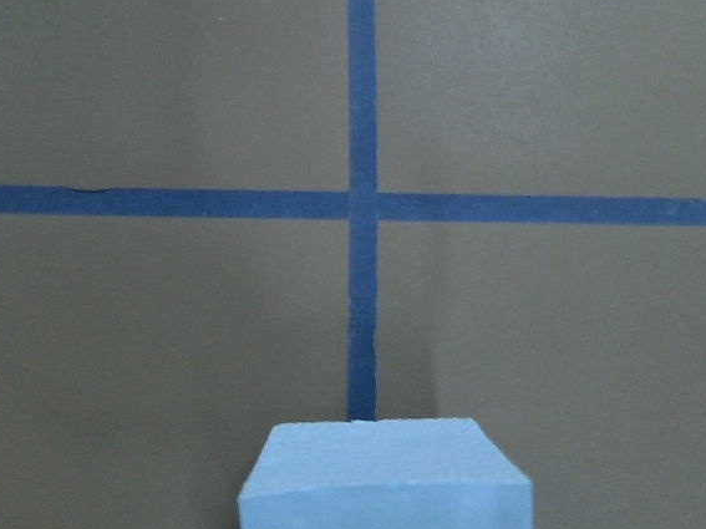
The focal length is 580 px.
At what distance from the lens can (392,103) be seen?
20.4cm

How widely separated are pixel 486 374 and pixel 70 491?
0.142 meters

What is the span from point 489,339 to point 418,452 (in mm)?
71

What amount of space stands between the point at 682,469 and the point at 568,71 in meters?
0.143

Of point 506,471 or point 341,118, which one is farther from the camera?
point 341,118

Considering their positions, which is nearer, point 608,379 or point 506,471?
point 506,471

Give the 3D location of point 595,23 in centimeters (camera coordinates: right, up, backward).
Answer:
(8.8, 8.8, -21.0)

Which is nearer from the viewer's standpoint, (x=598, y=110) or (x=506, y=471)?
(x=506, y=471)

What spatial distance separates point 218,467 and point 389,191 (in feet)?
0.356

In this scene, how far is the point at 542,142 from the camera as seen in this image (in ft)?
0.672

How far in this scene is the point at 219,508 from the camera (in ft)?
0.616

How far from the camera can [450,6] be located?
0.682ft

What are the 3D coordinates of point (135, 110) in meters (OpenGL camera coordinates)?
(-0.076, 0.054, -0.199)

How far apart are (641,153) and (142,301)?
18.1 centimetres

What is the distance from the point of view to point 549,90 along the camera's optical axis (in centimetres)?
20.7

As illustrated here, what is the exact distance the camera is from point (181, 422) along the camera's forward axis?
190 mm

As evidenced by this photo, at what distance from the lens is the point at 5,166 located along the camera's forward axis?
195 mm

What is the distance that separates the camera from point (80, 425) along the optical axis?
0.188 metres

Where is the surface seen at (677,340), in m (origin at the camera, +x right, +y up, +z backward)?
(0.111, -0.026, -0.200)

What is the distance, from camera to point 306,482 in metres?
0.123

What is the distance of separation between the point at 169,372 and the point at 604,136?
17.1 cm
